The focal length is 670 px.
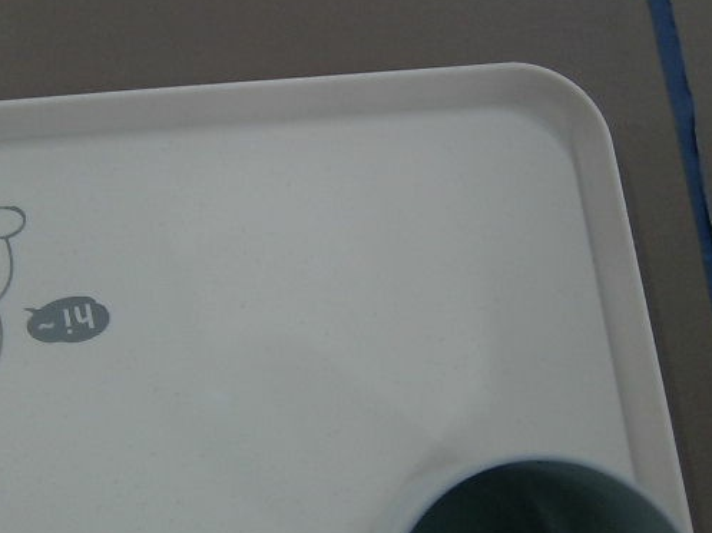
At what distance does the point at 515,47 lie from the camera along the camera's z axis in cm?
28.0

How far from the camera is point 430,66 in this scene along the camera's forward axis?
0.902 feet

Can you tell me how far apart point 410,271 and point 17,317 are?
0.477 feet

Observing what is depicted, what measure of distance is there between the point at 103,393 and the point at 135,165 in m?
0.086

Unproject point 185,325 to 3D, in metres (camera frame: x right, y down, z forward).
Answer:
(-0.063, 0.022, 0.243)

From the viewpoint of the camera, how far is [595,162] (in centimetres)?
26.3

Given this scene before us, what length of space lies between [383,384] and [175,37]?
16.2 centimetres

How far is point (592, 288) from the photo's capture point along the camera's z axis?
0.258 metres

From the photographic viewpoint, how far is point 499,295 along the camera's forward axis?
0.255 metres

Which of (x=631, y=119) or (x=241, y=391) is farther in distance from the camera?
(x=631, y=119)

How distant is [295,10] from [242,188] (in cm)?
8.1

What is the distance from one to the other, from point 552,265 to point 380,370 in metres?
0.078

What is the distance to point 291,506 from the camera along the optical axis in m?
0.232

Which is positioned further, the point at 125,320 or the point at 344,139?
the point at 344,139

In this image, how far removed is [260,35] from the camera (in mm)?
272

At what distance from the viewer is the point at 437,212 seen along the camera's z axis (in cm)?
26.0

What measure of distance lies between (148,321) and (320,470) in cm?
8.2

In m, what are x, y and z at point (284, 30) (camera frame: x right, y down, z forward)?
(-0.030, -0.097, 0.273)

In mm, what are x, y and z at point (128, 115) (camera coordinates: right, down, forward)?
(-90, -60, 259)

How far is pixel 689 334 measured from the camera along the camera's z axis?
25.9 cm
